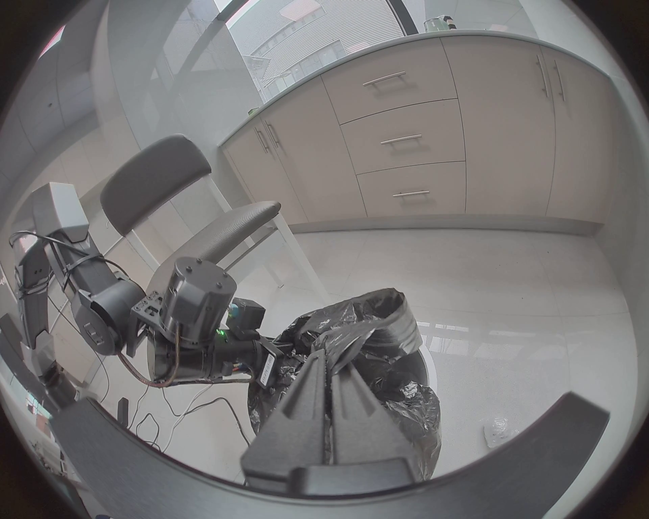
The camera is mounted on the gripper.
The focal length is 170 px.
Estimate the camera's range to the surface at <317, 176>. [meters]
Roughly 0.82 meters.

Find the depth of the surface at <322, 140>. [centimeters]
Roughly 67 centimeters.

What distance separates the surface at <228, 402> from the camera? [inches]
Roughly 18 inches.

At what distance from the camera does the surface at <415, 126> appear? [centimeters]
Roughly 48 centimeters.

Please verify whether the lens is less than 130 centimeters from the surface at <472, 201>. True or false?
True.

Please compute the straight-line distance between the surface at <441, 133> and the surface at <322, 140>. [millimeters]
Roughly 477 millimeters.

